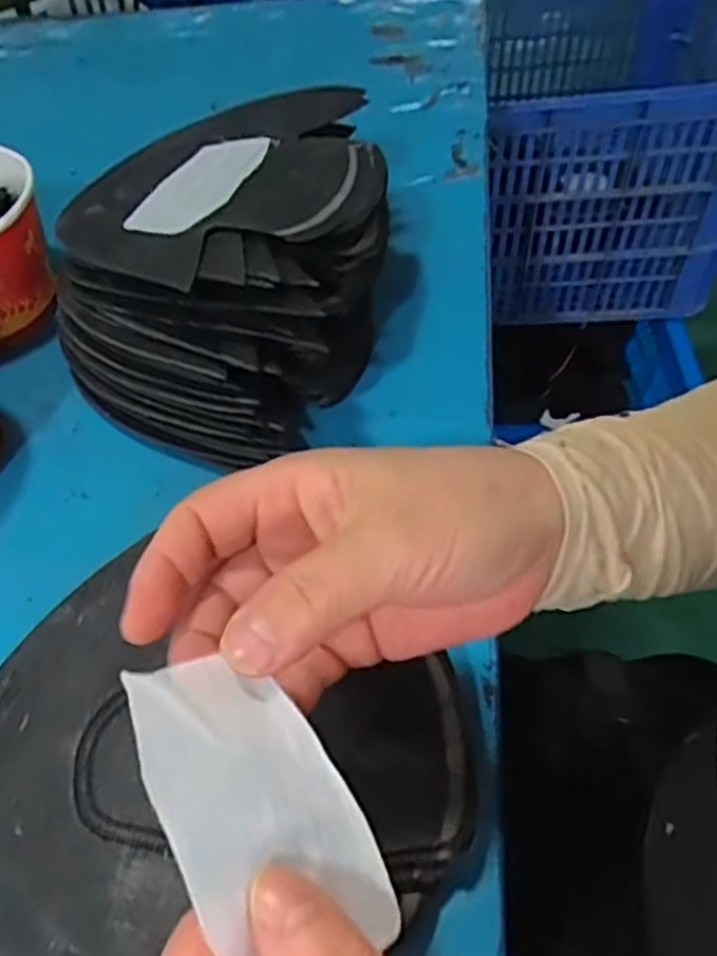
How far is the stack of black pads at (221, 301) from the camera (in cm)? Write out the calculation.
Opposite edges: (238, 106), (238, 469)
Physical size ≈ 20.9 cm
Size in pixels = 469 - 106 = 363 px
Focal length ≈ 750 px
Distance = focal length · physical size / size in pixels = 750 · 20.9 / 363 = 43.2 cm
